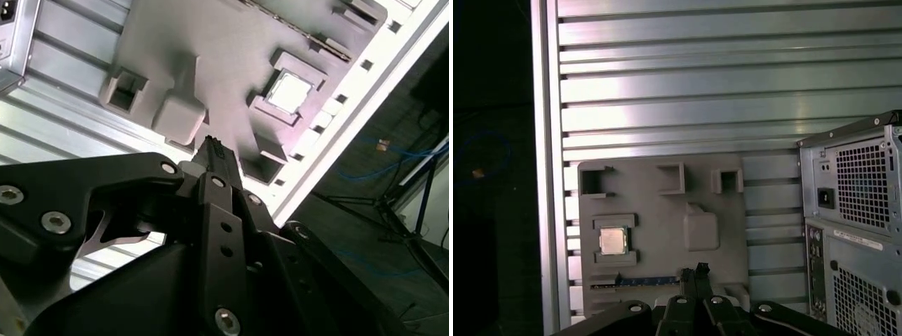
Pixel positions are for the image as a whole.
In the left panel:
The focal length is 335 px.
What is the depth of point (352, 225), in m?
1.540
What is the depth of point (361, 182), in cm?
141.3
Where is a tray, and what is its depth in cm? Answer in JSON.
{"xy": [199, 32], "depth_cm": 31.9}
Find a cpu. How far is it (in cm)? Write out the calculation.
Location: (291, 93)
Edges: (279, 107), (297, 77)
Span in pixels = √((297 − 279)² + (107 − 77)²) = 35 px
Real span ≈ 3.4 cm
Distance from the camera = focal length × real span / span in pixels = 335 × 3.4 / 35 = 32.5 cm
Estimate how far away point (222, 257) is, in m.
0.085
